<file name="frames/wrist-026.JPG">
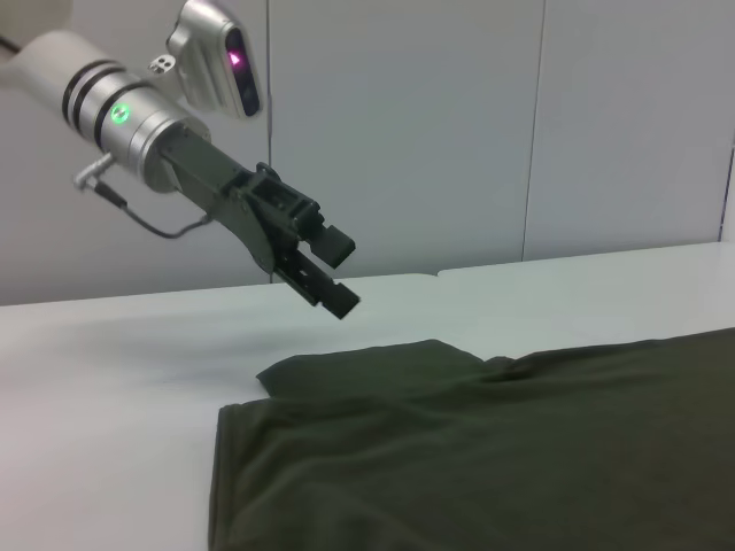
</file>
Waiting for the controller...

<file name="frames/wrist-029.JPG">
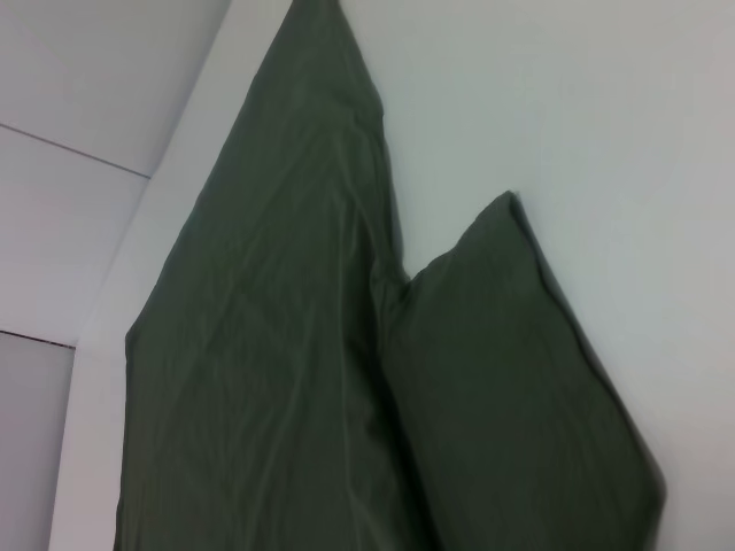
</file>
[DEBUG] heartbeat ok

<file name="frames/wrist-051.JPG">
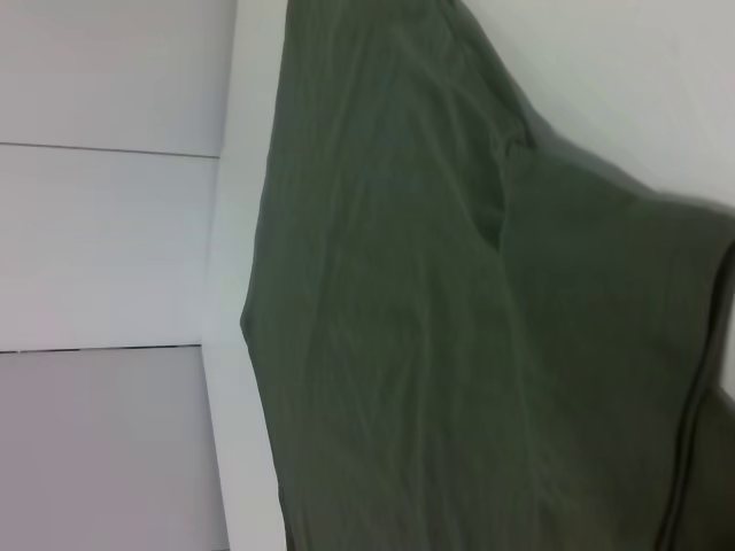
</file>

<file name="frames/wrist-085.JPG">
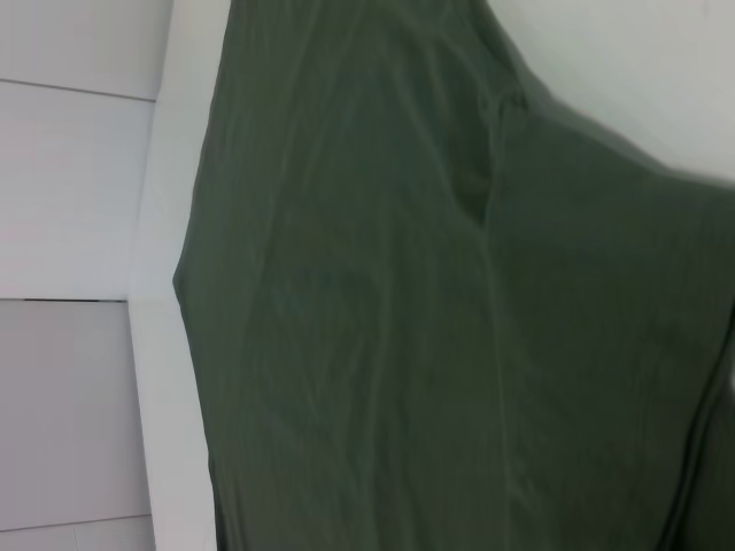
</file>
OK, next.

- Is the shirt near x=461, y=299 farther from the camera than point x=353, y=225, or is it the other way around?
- That would be point x=353, y=225.
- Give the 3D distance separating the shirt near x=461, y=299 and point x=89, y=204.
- The distance is about 934 millimeters.
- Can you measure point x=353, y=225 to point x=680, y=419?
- That's roughly 220 millimeters.
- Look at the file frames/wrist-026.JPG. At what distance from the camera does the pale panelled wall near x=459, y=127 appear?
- It's roughly 961 millimeters from the lens.
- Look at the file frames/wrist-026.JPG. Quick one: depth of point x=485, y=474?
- About 396 millimeters from the camera.
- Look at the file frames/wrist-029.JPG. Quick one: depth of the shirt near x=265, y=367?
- 477 millimeters.
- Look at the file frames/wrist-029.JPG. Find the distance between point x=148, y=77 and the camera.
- Its depth is about 1004 millimeters.
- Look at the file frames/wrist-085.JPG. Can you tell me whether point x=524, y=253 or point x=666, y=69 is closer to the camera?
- Point x=666, y=69, by the look of it.
